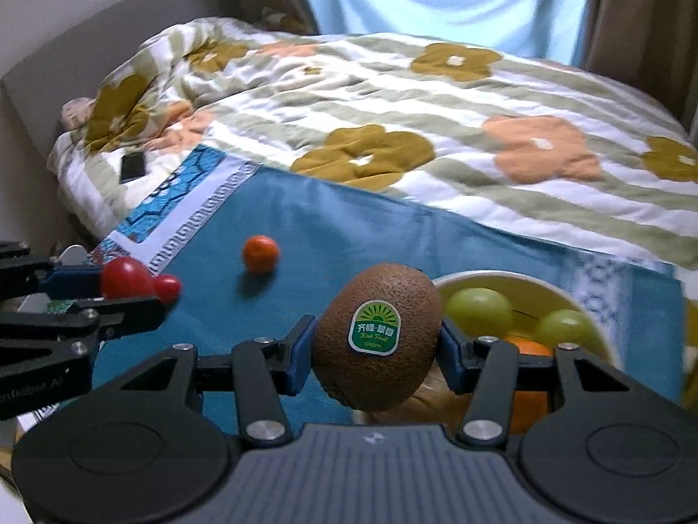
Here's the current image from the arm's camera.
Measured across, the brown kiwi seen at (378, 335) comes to 40mm.
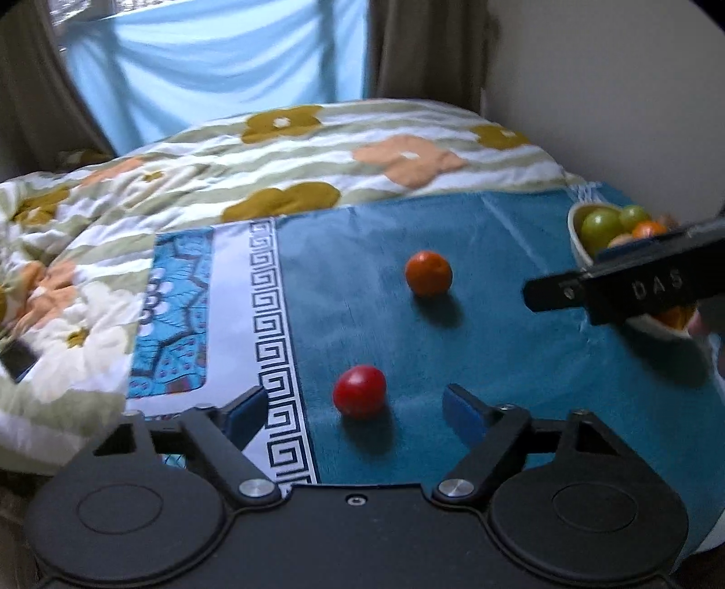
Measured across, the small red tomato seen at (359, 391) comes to 31mm.
